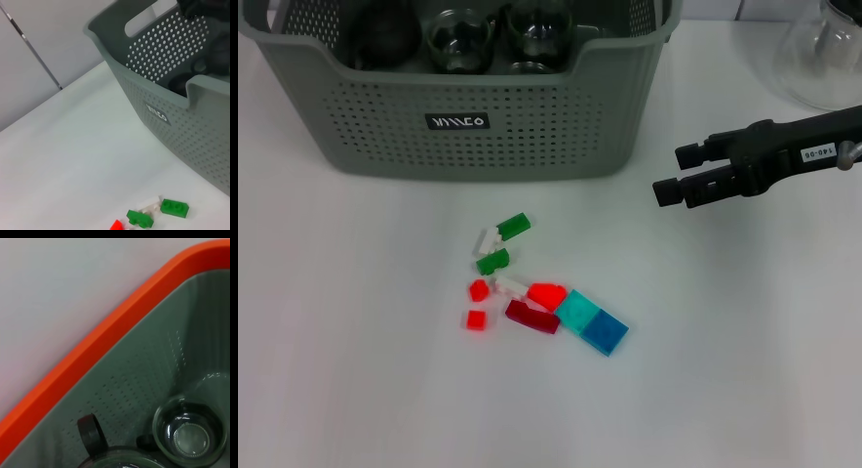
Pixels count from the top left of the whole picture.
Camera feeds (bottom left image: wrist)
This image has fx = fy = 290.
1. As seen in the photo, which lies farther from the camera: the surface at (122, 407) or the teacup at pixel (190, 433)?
The teacup at pixel (190, 433).
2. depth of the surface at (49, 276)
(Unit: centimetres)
Around 19.6 centimetres.
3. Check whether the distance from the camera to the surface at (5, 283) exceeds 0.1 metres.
Yes.
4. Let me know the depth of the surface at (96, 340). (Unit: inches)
Around 8.6 inches.
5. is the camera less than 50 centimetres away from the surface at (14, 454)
Yes.
